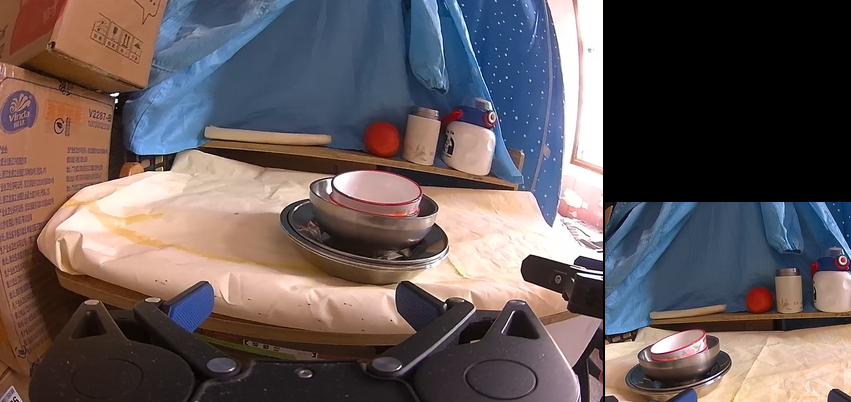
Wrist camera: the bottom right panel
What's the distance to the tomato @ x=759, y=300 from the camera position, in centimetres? 50.0 centimetres or so.
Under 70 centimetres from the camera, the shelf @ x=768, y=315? yes
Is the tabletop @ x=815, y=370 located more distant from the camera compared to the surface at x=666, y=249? no
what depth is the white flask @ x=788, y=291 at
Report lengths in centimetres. Estimated at 46.5 centimetres.
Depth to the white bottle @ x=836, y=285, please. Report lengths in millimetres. 409 millimetres, roughly.
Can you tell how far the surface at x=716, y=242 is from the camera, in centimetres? Depth: 59.1 centimetres.
